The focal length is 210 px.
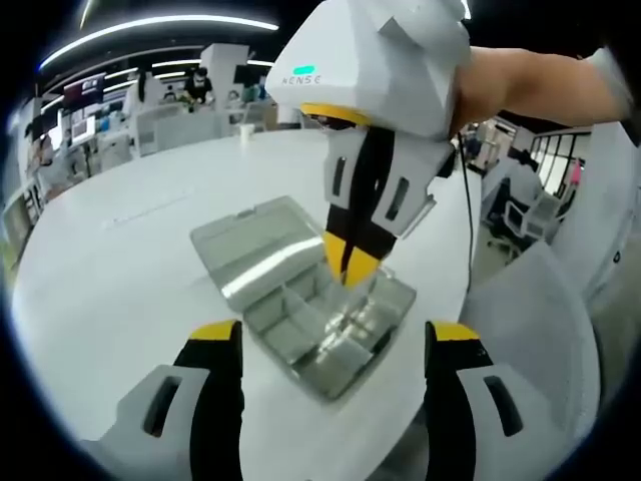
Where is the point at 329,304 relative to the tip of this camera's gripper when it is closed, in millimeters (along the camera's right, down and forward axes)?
(2, 39, 136)

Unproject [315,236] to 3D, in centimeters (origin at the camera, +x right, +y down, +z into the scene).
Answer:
(-1.9, 0.5, 29.9)

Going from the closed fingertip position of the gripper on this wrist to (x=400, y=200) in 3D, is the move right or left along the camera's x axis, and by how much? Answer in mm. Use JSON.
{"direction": "right", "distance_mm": 43}

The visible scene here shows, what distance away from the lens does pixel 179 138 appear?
2.590 ft

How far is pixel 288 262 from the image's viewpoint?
0.256 meters

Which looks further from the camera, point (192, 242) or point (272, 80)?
point (192, 242)

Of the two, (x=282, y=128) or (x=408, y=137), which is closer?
(x=408, y=137)

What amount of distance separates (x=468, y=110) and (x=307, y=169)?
60.7cm

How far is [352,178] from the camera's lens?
0.439 ft

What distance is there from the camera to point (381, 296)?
0.266 metres

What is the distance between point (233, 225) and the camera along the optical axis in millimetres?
255

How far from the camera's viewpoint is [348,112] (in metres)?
0.062

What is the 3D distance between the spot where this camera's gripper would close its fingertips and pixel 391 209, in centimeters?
7.5

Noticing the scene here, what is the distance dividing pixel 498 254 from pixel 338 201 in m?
2.691

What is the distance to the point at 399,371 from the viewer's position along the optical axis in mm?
192

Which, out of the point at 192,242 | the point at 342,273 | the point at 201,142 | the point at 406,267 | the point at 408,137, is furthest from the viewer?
the point at 201,142

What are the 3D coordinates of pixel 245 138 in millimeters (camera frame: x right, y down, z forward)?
(-384, -433, 858)

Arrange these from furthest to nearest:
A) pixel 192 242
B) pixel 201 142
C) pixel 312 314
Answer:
pixel 201 142 > pixel 192 242 > pixel 312 314

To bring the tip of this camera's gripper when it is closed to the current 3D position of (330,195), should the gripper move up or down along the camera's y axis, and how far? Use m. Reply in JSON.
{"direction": "up", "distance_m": 0.077}

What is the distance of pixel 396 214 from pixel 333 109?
7.8 centimetres

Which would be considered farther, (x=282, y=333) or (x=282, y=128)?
(x=282, y=128)

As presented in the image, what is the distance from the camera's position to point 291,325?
8.88 inches

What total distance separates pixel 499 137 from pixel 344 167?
548.6 cm

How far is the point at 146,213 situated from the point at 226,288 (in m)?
0.345

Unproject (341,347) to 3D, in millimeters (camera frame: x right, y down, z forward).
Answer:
(11, 109, 183)

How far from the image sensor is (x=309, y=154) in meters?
0.809

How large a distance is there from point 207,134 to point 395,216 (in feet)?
3.779
